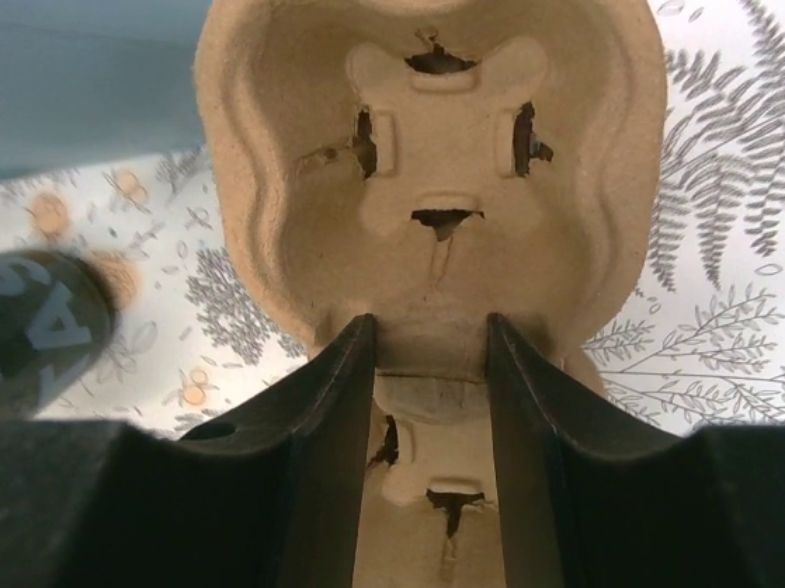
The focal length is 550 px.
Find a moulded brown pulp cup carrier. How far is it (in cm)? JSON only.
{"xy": [431, 90], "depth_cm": 15.6}
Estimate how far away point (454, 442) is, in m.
0.20
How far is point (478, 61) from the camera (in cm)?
15.1
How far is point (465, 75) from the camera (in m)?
0.15
